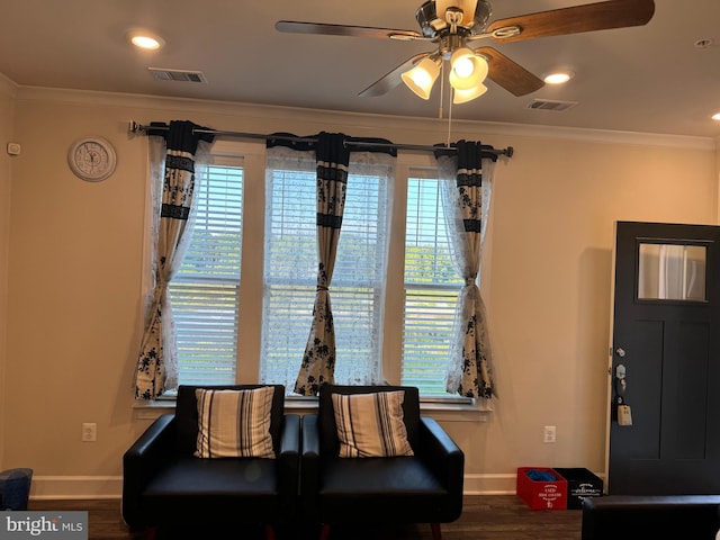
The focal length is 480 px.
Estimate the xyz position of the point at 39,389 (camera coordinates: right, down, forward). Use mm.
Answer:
(-2065, 773, 3121)

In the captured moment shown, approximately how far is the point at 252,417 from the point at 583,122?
2.92 metres

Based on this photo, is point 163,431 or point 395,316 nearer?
point 163,431

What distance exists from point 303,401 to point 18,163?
2.40 m

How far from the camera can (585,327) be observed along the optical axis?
354 centimetres

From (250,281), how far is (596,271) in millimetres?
2493

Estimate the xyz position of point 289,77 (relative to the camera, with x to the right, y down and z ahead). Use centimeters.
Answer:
(-40, -109, 274)

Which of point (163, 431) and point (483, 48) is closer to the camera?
point (483, 48)

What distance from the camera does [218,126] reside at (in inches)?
128

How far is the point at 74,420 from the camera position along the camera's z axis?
3143mm

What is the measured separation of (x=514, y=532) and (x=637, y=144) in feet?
9.23

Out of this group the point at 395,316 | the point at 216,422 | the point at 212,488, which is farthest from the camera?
the point at 395,316

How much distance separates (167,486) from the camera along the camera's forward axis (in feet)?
7.77

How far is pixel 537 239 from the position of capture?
3.49m

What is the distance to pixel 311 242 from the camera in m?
3.31

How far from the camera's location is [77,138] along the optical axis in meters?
3.13

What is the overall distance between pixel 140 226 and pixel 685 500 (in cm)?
329

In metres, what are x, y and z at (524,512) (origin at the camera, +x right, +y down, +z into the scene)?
(1.08, 1.58, 3.16)

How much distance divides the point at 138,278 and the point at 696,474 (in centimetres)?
402

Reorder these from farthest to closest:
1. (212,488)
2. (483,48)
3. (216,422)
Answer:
(216,422) → (212,488) → (483,48)

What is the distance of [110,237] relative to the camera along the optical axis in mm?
3172

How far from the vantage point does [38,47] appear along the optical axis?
8.10ft

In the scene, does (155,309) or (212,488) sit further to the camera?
(155,309)
